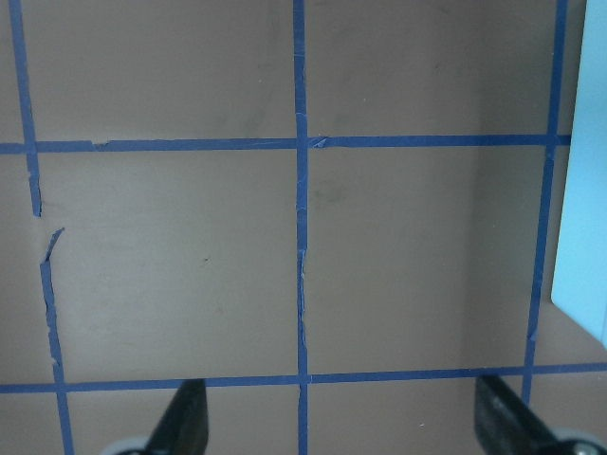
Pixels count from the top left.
(1) What's the depth of the spot at pixel <575, 171> in this frame?
Solution: 408 millimeters.
(2) What's the depth of the spot at pixel <133, 318> in this frame?
Solution: 436 millimeters.
(3) How far off is the spot at pixel <591, 249> from whoever took this picture?
Solution: 382 millimeters.
(4) How far away from the viewer does the spot at pixel <367, 257> sit?
Solution: 434 millimeters.
